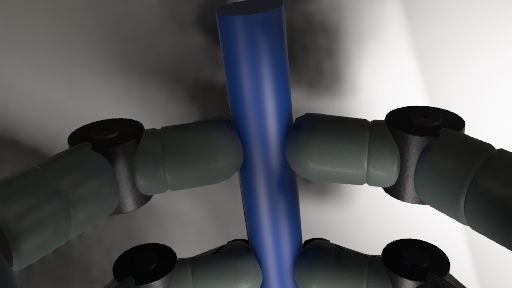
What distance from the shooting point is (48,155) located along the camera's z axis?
14.5 centimetres

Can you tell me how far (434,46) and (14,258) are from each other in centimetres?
10.7

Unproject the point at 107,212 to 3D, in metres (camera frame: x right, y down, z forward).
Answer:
(-0.030, 0.014, 0.098)

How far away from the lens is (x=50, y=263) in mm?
165

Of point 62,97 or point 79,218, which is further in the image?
point 62,97

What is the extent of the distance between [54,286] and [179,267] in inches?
2.99

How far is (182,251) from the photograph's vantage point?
6.31 inches

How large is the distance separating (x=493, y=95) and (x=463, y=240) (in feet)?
0.164

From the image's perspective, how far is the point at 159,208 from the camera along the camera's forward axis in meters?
0.152

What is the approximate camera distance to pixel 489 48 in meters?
0.124

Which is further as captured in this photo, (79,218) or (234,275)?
(234,275)

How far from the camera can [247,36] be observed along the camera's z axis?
0.308ft

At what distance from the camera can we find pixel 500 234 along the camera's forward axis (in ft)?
0.271

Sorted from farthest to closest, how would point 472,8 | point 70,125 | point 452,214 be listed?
point 70,125
point 472,8
point 452,214

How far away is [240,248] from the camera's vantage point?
12.4 cm

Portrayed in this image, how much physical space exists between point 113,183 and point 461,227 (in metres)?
0.110

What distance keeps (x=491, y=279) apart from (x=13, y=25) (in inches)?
6.51

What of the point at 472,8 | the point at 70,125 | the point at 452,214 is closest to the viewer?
the point at 452,214

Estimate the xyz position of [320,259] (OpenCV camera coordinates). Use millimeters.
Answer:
(16, 29, 120)

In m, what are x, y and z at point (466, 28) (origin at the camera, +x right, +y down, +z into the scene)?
(0.053, -0.029, 0.122)

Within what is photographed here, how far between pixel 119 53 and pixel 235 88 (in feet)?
0.145

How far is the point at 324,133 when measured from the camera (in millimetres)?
102

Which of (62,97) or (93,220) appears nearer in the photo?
(93,220)
